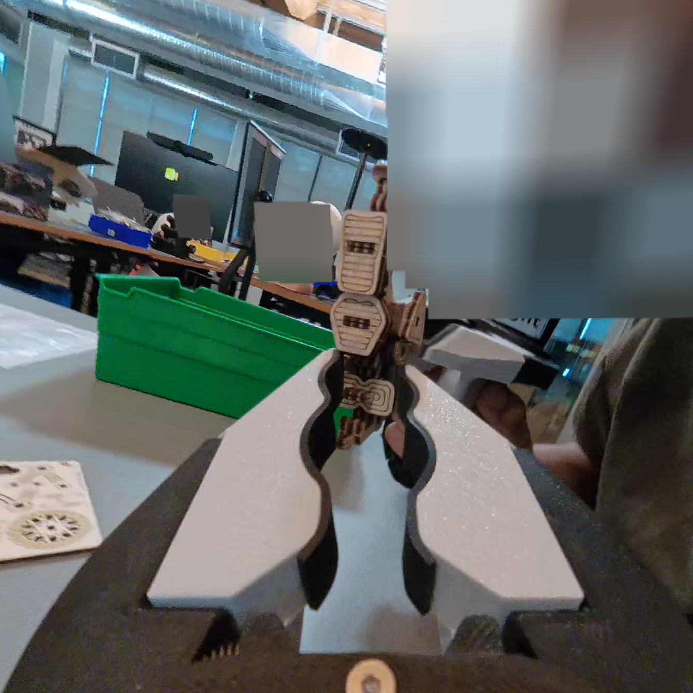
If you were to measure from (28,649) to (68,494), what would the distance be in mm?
229

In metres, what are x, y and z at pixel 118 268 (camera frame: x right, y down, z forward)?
(-1.768, -0.564, 3.580)

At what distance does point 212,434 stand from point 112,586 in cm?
34.7

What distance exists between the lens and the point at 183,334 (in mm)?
430

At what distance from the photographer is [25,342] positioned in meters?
0.48

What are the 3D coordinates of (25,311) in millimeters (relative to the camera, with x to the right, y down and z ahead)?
(-411, -37, 590)

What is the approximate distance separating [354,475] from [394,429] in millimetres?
155

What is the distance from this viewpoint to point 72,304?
3.00 metres

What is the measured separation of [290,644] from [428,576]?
2.6 centimetres

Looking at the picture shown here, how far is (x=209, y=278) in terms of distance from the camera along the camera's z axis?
11.858 ft

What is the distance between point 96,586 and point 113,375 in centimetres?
42.2

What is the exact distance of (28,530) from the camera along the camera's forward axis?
0.21 meters

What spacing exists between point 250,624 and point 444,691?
0.092ft

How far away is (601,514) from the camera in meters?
0.24

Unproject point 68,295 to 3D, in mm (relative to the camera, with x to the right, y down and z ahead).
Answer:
(-1734, -282, 2877)

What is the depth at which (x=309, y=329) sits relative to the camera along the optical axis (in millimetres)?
619

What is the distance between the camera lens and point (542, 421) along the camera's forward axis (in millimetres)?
3971

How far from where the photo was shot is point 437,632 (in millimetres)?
221
